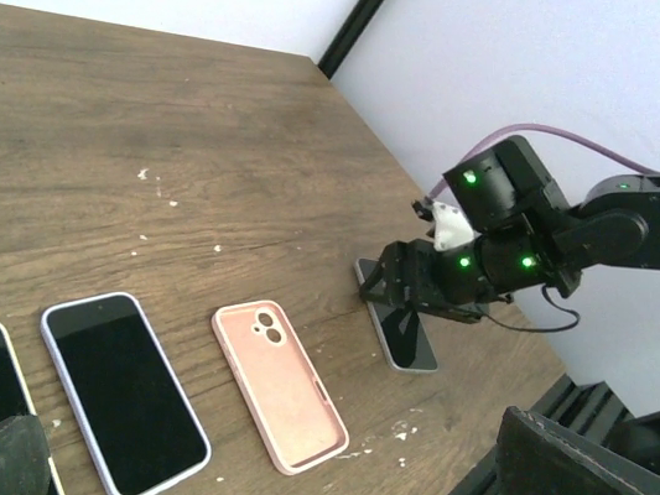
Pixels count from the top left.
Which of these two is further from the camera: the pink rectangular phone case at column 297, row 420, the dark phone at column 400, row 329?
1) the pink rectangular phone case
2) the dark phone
2)
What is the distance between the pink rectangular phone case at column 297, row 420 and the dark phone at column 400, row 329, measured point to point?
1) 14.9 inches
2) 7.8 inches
2)
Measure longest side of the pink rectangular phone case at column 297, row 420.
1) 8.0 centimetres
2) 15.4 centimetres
2)
